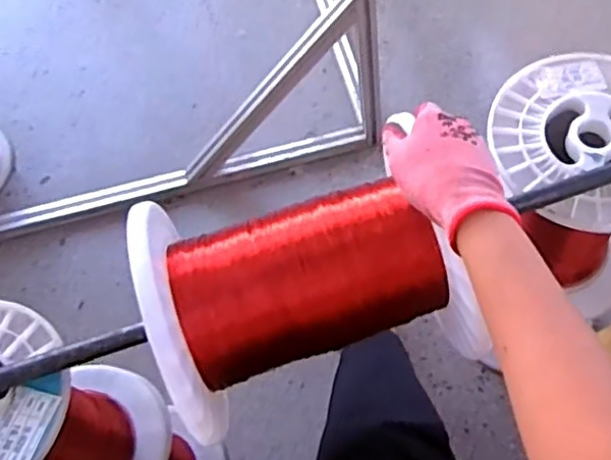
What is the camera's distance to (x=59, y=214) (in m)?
1.140

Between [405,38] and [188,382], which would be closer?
[188,382]

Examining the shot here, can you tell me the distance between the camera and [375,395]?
639 mm

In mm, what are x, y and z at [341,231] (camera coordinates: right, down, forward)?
(30, 1, 507)

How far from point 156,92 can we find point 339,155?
381mm

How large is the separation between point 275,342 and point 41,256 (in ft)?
2.399

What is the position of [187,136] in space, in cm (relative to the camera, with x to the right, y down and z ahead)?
(-21.0, -17.4, 123.0)

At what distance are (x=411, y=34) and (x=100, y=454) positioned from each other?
888 mm

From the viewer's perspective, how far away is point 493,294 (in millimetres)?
370

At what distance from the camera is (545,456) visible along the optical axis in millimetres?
327

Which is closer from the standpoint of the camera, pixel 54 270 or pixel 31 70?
pixel 54 270

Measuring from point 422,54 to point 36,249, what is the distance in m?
0.748

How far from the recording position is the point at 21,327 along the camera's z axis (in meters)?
0.577

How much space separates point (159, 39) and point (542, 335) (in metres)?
1.144

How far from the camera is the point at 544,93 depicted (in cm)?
61.3

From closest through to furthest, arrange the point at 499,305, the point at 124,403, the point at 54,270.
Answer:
the point at 499,305 → the point at 124,403 → the point at 54,270

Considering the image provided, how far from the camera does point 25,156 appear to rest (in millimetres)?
1222

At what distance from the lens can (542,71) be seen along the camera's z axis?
0.628 m

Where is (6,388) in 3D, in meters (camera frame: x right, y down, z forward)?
(-0.227, 0.121, 0.545)

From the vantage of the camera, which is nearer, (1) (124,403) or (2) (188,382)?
(2) (188,382)

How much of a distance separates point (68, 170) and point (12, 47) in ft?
1.068

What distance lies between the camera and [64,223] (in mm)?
1137

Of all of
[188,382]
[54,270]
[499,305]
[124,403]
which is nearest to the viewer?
[499,305]
